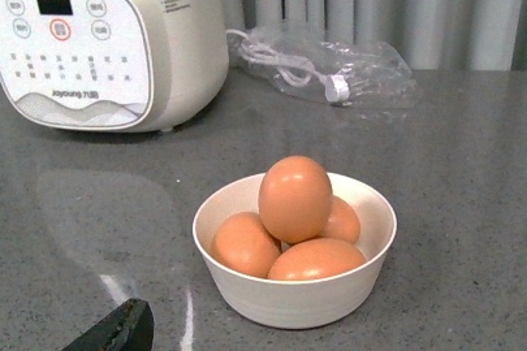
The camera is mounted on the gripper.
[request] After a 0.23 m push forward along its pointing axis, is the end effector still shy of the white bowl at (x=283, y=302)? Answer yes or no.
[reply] no
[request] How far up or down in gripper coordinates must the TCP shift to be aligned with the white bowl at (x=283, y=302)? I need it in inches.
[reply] down: 4.4 in
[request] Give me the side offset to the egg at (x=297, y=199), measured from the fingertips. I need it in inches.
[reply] left: 0.6 in
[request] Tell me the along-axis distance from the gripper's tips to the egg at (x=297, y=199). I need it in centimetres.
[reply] approximately 16.8 cm
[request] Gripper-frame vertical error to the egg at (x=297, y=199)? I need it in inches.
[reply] down: 2.9 in
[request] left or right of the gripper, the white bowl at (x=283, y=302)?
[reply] left
